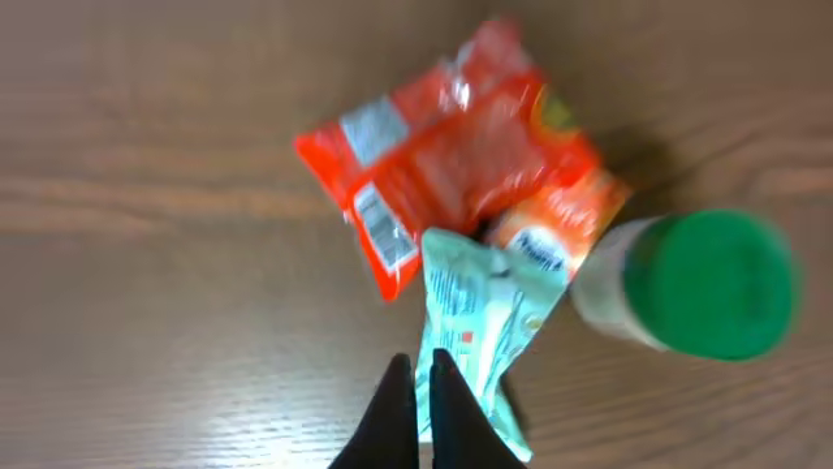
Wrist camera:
Along the approach axis only, how far from the fingertips to the pale mint plastic pouch seen at (492, 295) (millimeters)? Number only.
=> 109
Does the extended centerline of the gripper come within 30 millimeters of the pale mint plastic pouch seen at (492, 295)? Answer yes or no.
=> no
In the left-right direction, how far is the barcode seen at (395, 246) from the fingers (millimeters)?
=> left by 10
In the approach direction, what's the distance between the fingertips and the barcode seen at (395, 246) (millimeters)? Number only.
=> 130
